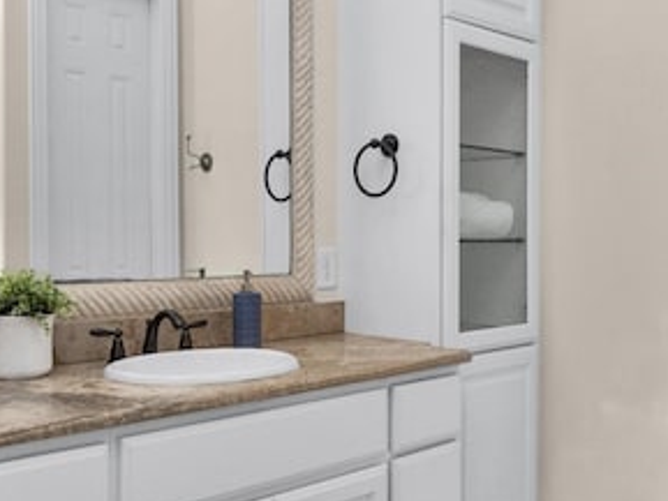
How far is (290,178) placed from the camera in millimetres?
2374

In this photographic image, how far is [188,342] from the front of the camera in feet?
6.49

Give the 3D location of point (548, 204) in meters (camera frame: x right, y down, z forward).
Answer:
(0.65, -0.14, 2.58)

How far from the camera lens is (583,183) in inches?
98.5

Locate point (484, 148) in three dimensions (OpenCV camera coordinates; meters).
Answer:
(0.43, -0.29, 2.43)

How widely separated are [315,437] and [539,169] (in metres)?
1.26

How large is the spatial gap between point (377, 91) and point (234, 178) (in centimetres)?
49

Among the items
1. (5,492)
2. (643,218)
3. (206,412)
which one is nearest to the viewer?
(5,492)

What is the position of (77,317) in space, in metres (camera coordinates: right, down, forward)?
(-0.58, 0.15, 1.89)

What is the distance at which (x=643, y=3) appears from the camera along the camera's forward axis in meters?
2.38

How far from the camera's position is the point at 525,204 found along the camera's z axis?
8.29 feet

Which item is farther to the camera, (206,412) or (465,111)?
(465,111)

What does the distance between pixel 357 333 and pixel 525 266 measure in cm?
55

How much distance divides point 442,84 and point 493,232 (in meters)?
0.48

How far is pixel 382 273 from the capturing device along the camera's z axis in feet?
7.83

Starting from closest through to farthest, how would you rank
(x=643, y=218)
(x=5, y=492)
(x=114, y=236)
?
(x=5, y=492), (x=114, y=236), (x=643, y=218)

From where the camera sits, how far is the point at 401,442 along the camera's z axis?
6.24 feet

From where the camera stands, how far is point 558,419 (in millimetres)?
2564

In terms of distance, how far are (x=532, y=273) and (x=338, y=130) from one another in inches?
28.5

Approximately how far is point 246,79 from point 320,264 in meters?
0.56

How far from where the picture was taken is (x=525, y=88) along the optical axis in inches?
99.8

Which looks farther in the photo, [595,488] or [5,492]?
[595,488]
